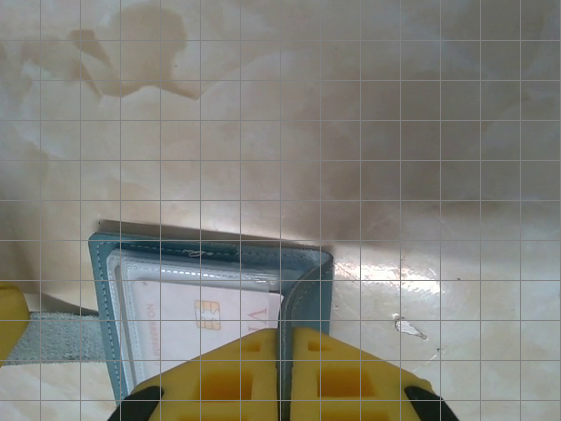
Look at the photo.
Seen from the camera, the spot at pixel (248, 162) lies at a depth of 0.12 m.
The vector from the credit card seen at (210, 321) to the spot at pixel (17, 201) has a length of 0.09 m.
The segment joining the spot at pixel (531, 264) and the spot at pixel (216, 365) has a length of 0.10 m.
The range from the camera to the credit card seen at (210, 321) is 0.13 m.
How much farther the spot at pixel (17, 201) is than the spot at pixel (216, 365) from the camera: 0.07 m.
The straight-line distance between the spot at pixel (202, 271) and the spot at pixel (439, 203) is 0.08 m.
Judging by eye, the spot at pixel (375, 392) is 0.06 m from the camera.
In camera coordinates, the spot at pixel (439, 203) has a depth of 0.11 m.
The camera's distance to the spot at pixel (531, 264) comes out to 0.11 m.
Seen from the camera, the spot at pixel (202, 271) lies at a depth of 0.13 m.
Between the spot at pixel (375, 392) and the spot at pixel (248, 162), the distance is 0.08 m.
